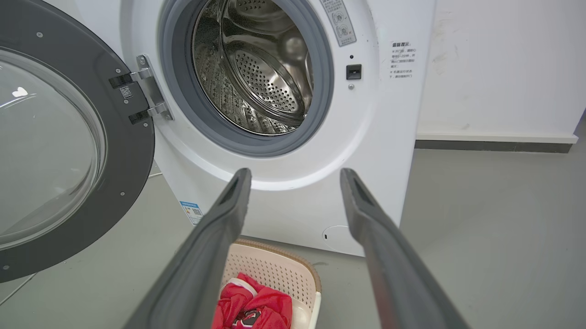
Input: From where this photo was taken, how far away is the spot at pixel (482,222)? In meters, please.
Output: Depth: 0.639 m.
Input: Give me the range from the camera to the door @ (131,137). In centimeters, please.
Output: Depth: 45.5 cm.
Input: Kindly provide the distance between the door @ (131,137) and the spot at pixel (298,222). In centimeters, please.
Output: Roughly 41.7 cm.
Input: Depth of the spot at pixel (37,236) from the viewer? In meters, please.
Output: The depth is 0.376 m.
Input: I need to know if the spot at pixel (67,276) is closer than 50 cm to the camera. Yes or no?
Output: No
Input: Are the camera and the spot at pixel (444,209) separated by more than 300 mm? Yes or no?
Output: Yes
